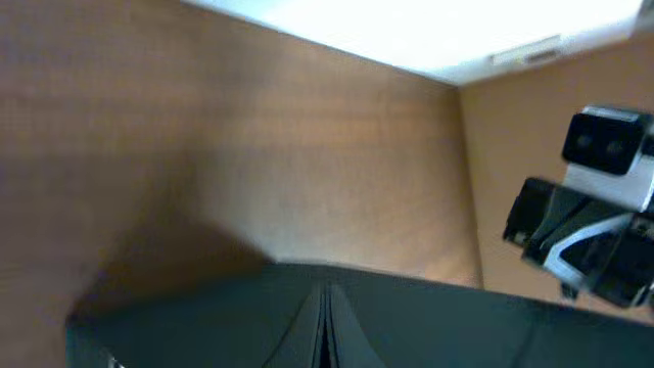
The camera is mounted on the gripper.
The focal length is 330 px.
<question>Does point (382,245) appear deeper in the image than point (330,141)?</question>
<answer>yes</answer>
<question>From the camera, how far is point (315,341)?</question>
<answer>6.3 cm.</answer>
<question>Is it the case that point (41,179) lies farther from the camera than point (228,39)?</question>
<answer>no</answer>
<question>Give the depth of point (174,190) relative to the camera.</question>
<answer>Somewhere near 30.2 cm.</answer>
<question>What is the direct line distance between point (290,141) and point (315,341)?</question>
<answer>I get 36.8 cm.</answer>
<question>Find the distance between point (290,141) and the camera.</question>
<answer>It's about 41.8 cm away.</answer>
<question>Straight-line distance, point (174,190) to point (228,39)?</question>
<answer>Around 17.7 cm, point to point.</answer>
